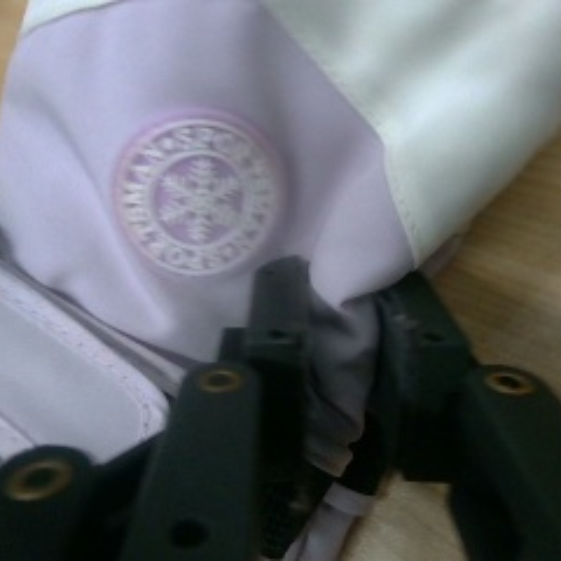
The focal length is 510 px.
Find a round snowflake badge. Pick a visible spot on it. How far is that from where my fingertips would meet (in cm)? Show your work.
Where the fingertips would meet: pixel (324, 309), depth ≈ 11.2 cm
Round snowflake badge: pixel (197, 195), depth ≈ 9.2 cm
Ahead = object depth − fingertip depth = 9.2 − 11.2 = -2.0 cm
Right of the fingertips ≈ -2.4 cm
Down from the fingertips ≈ -2.2 cm
Straight-line distance = √(ahead² + right² + down²) = √((-2.0)² + (-2.4)² + (-2.2)²) = 3.8 cm
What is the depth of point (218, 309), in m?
0.099
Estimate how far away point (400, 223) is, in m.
0.088
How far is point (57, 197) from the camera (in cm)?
9.8
